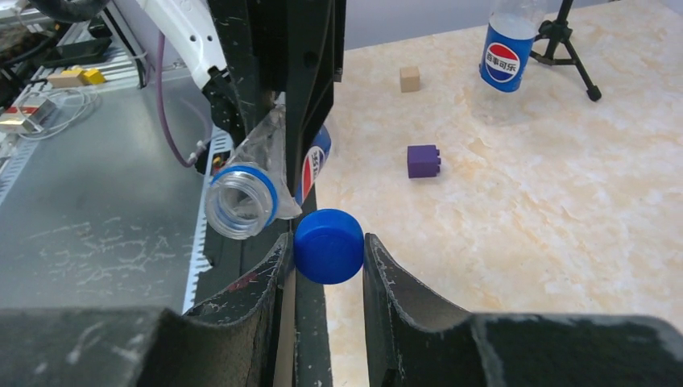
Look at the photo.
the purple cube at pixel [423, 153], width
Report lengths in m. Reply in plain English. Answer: The purple cube at pixel [423, 153] is roughly 0.04 m across.
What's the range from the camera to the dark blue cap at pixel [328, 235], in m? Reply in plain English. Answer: Along the camera's viewing axis, the dark blue cap at pixel [328, 235] is 0.13 m out.
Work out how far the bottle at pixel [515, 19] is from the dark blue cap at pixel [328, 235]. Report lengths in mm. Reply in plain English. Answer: Taking depth into account, the bottle at pixel [515, 19] and the dark blue cap at pixel [328, 235] are 409 mm apart.
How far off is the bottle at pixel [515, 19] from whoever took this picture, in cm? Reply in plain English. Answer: The bottle at pixel [515, 19] appears at a camera distance of 41 cm.
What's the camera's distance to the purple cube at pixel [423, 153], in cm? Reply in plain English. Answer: The distance from the camera to the purple cube at pixel [423, 153] is 47 cm.
